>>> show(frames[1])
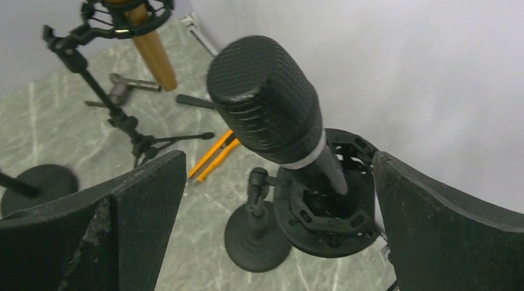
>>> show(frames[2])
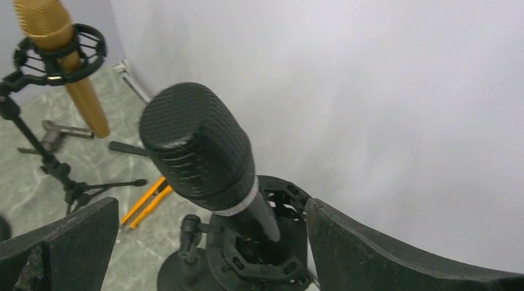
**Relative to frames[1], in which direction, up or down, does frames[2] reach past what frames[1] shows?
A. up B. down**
A.

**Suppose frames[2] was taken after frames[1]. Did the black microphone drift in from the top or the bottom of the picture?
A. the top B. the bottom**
A.

